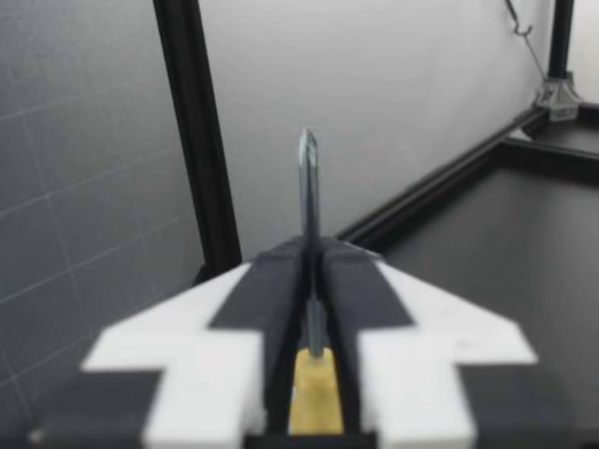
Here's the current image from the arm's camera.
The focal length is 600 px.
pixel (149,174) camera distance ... 0.417 m.
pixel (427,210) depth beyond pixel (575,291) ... 0.142 m.
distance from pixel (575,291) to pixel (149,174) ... 0.321 m.
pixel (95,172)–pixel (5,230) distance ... 0.065 m.
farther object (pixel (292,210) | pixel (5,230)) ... Pixel (292,210).
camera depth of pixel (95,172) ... 0.389 m.
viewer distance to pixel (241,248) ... 0.464 m.
